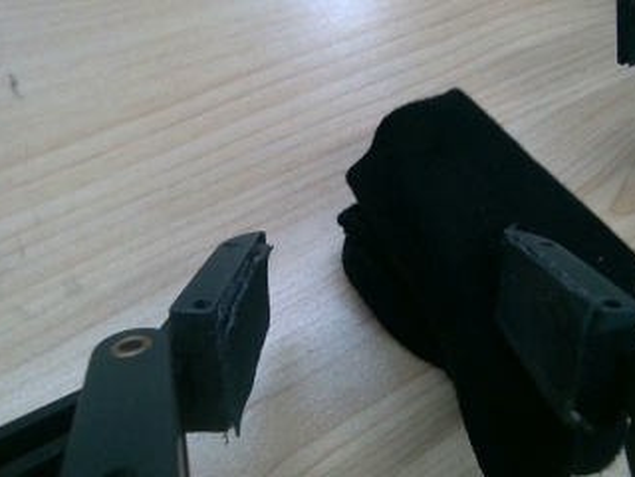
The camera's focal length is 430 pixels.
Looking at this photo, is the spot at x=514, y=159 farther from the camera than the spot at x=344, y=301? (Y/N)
N.
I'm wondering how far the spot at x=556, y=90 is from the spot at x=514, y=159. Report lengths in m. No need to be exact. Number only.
0.10
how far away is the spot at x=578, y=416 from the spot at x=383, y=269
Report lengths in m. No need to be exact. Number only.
0.07
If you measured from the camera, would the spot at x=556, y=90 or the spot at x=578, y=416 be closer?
spot at x=578, y=416
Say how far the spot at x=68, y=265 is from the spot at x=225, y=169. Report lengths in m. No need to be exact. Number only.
0.06
